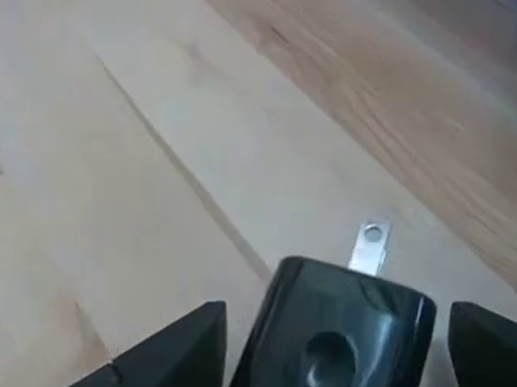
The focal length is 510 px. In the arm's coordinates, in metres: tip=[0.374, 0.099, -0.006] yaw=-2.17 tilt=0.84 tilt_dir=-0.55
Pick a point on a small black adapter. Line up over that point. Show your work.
Small black adapter: at (326, 373)
Where the gripper would land: (341, 320)
Error right in the image ≈ -0.004 m
Error up in the image ≈ -0.016 m
Image right, in the arm's axes = (cos(yaw), sin(yaw)) = (cos(-2.17), sin(-2.17)) = (-0.564, -0.826)
Image up, in the arm's axes = (-sin(yaw), cos(yaw)) = (0.826, -0.564)
Move = error right × image right + error up × image up = -0.004 × (-0.564, -0.826) + (-0.016) × (0.826, -0.564) = (-0.011, 0.012) m
Target = tip + move = (0.374, 0.099) + (-0.011, 0.012) = (0.363, 0.111) m
Length of the move = √((-0.011)² + 0.012²) = 0.016 m
Lined up to begin with (within 0.02 m)? 0.016 < 0.02, so yes
